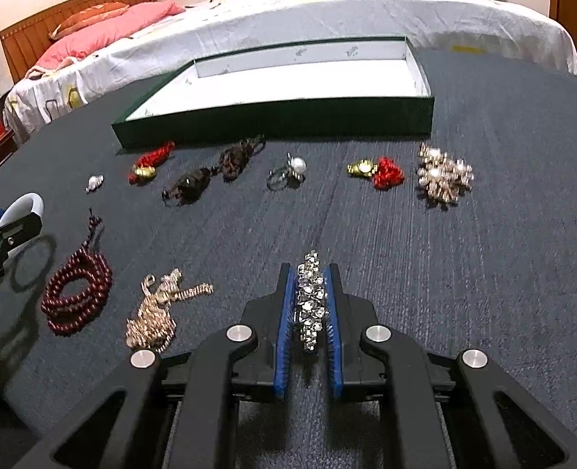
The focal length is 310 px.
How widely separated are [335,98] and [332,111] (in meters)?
0.012

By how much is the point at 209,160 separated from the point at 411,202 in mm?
172

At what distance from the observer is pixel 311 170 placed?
22.5 cm

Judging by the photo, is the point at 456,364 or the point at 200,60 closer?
the point at 456,364

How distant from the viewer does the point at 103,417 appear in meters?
0.050

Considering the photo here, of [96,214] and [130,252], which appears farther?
[96,214]

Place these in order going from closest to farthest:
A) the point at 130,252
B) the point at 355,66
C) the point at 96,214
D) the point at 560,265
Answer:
the point at 560,265 → the point at 130,252 → the point at 96,214 → the point at 355,66

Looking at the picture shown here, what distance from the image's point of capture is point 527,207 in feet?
0.520

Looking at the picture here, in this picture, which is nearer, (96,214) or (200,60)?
(96,214)

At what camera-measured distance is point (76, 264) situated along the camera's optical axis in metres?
0.196

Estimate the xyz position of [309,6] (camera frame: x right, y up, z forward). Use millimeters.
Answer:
(36, 445, 493)

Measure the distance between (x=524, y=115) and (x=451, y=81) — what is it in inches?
4.26

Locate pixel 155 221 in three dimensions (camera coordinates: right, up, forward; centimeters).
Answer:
(-10.0, 0.8, 21.9)

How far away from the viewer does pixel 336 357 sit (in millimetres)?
72

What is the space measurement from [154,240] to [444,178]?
196 mm

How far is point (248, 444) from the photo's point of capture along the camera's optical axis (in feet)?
0.359

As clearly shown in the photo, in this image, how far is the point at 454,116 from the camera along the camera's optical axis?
246 mm

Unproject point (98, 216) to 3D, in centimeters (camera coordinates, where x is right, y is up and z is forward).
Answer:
(-16.9, 1.1, 24.0)

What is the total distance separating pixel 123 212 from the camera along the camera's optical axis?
235 mm

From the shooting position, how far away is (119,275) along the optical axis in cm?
18.8

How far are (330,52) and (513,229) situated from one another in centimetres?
34.4

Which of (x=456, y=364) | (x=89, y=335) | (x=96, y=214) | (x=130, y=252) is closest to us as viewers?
(x=456, y=364)

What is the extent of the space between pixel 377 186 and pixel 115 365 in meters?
0.195
